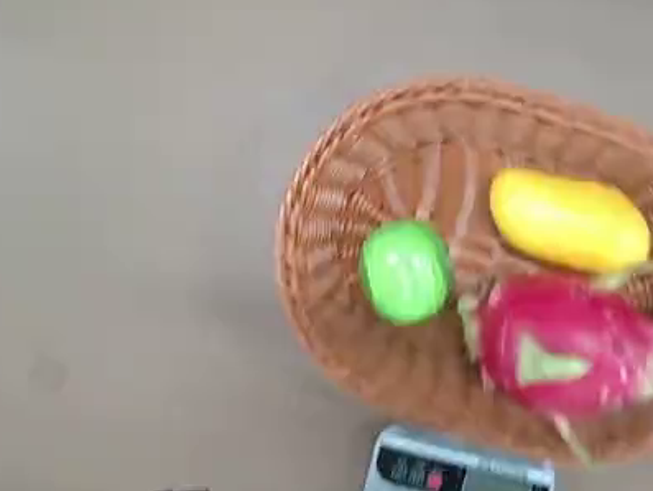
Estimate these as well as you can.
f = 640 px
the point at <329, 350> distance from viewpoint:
45.8 cm
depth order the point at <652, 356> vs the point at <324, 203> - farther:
The point at <324, 203>
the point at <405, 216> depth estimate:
49.6 cm
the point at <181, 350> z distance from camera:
53.1 cm
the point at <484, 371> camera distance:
42.4 cm
